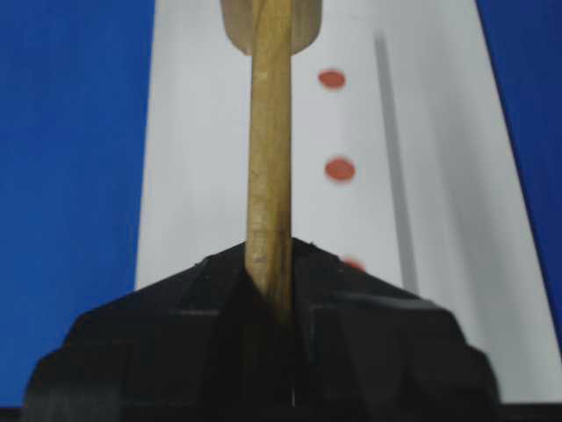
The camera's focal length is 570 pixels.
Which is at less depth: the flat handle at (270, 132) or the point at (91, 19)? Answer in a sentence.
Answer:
The flat handle at (270, 132) and the point at (91, 19) differ in depth, and the closer of them is the flat handle at (270, 132).
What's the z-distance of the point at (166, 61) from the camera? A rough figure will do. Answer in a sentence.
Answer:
Measured from the camera, the point at (166, 61) is 365 millimetres away.
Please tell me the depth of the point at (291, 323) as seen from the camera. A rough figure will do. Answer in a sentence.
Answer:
The depth at the point at (291, 323) is 117 millimetres.
